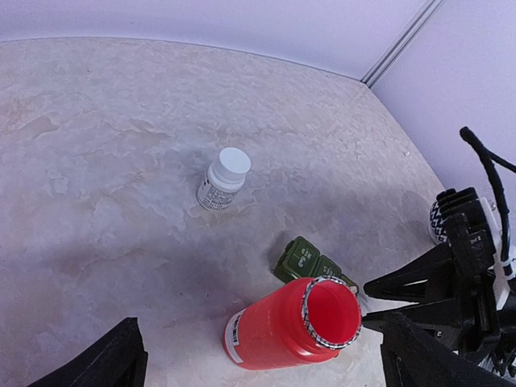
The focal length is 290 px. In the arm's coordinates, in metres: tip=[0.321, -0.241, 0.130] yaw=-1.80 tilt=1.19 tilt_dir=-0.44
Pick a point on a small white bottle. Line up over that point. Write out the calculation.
Small white bottle: at (222, 181)
Spot straight below the gripper: (185, 360)
Gap right in the image ≈ 0.006 m
Gap up in the image ≈ 0.137 m
Image right, in the arm's axes = (cos(yaw), sin(yaw)) = (cos(-1.80), sin(-1.80)) = (-0.227, -0.974)
Image up, in the arm's axes = (-sin(yaw), cos(yaw)) = (0.974, -0.227)
Move = gap right × image right + gap up × image up = 0.006 × (-0.227, -0.974) + 0.137 × (0.974, -0.227) = (0.132, -0.037) m
Goal = tip + move = (0.321, -0.241) + (0.132, -0.037) = (0.453, -0.278) m
Distance to move = √(0.132² + (-0.037)²) = 0.137 m
Lined up before the move (within 0.02 m)? 0.137 ≥ 0.02, so no
